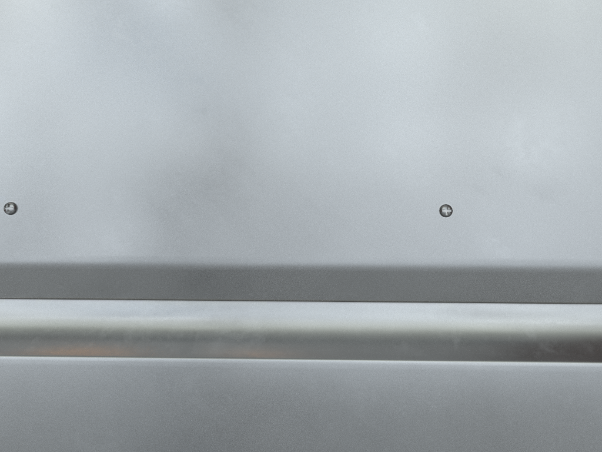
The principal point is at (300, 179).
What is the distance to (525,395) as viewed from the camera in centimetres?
31

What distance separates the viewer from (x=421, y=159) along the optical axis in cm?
34

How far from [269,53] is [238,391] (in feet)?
0.71

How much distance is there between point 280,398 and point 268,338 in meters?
0.04

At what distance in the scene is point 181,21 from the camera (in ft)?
1.15

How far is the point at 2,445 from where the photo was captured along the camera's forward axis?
1.04 ft

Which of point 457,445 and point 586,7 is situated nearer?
point 457,445

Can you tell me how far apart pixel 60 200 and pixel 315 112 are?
18cm

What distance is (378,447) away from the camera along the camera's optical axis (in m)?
0.31

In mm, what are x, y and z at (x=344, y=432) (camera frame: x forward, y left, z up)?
(314, -26, -153)

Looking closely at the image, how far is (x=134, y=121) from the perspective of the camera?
346 mm

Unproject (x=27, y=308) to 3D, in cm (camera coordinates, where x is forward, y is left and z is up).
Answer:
(34, 18, -8)

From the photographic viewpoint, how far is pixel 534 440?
0.31m

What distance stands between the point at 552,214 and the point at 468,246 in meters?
0.06

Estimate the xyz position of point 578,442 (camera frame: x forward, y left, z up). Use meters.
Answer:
(0.31, -0.17, -0.16)

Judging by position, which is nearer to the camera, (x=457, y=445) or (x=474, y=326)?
(x=457, y=445)

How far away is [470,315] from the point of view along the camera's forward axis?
0.34 metres

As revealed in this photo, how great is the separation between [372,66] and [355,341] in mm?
179

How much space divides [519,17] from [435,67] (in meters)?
0.07

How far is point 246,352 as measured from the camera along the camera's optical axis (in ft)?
1.06

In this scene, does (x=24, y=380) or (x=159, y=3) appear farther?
(x=159, y=3)
